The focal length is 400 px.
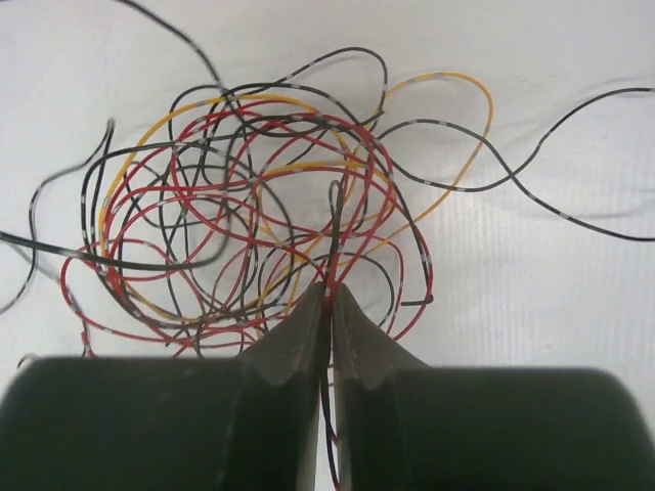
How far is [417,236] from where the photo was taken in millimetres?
215

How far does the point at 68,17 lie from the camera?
223 millimetres

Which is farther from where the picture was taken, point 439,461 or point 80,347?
point 80,347

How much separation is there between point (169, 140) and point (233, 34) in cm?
6.8

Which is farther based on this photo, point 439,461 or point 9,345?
point 9,345

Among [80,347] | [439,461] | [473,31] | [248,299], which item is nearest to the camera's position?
[439,461]

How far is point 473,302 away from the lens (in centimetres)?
21.6

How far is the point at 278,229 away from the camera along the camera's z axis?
0.225 meters

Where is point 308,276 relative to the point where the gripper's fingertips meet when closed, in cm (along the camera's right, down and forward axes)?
(-1.1, -0.2, 7.7)

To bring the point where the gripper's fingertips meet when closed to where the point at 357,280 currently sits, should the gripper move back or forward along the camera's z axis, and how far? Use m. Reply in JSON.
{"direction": "forward", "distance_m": 0.073}

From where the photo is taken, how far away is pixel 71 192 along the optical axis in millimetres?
239

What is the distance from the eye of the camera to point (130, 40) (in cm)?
22.0

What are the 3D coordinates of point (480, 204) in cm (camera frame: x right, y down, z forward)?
(7.8, -2.3, 20.8)

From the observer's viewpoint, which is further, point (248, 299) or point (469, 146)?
point (248, 299)

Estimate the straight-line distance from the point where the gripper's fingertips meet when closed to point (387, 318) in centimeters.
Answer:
8.4

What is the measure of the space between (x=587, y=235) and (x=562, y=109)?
65mm

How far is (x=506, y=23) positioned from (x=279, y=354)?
0.198 meters

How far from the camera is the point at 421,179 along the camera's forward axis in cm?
21.0

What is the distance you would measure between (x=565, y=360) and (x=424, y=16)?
0.640ft

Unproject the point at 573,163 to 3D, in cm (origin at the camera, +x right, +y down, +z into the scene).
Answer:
(12.2, -4.3, 19.9)

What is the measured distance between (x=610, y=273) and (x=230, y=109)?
0.219 meters

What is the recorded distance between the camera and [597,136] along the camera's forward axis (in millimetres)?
196

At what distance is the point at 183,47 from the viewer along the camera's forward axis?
216mm

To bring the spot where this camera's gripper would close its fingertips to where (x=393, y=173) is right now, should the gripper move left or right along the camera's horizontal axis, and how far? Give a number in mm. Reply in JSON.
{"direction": "right", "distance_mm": 35}

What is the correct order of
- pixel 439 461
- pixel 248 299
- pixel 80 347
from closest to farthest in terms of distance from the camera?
pixel 439 461 → pixel 248 299 → pixel 80 347

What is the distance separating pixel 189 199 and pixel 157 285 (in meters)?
0.058

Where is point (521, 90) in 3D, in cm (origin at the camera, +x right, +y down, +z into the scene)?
(9.5, -7.9, 19.7)
